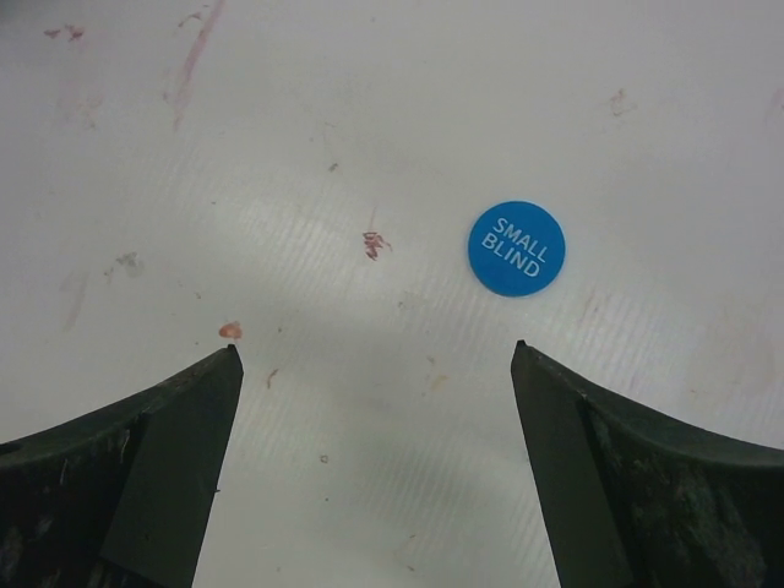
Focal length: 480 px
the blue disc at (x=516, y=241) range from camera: 25 centimeters.
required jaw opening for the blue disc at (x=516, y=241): 5 centimeters.
